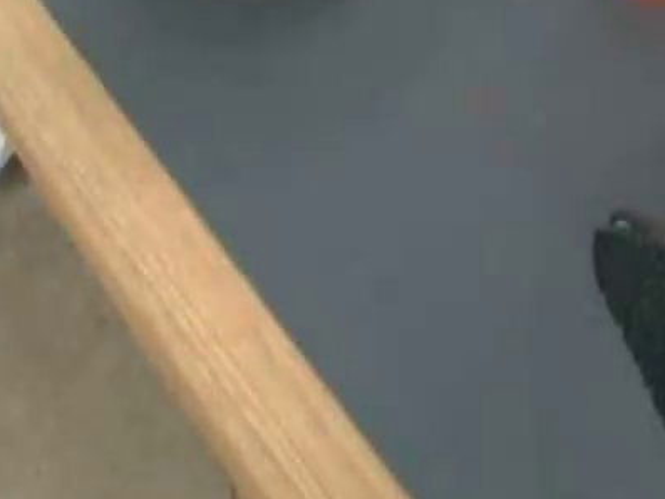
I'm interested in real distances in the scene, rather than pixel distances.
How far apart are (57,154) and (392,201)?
14.1cm

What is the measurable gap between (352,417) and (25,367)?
837mm

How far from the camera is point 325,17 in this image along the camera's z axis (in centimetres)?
37.9

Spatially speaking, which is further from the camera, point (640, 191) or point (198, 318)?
point (640, 191)

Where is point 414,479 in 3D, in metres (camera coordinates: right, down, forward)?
(0.027, 0.060, 0.290)

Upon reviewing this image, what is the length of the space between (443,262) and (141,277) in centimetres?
11.8

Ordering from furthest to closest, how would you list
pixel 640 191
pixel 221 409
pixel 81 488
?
pixel 81 488, pixel 640 191, pixel 221 409

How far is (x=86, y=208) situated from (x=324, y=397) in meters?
0.113

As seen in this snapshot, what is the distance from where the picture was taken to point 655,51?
389mm

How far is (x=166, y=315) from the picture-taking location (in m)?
0.307

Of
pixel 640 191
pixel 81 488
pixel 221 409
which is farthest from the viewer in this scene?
pixel 81 488

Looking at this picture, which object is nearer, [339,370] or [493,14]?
[339,370]

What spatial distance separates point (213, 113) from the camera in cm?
34.9

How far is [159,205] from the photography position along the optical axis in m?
0.328

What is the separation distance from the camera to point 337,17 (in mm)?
380

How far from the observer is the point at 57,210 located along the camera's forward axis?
12.98 inches

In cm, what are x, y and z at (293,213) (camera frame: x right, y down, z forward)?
(-1.6, -1.1, 33.2)

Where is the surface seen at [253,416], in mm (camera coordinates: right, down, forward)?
(-29, 45, 294)

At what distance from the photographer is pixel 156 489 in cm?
98.4

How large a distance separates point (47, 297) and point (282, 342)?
0.846 m

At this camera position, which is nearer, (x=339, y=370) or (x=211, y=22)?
(x=339, y=370)

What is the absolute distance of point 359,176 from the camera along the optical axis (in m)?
0.343

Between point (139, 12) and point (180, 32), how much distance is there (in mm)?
22
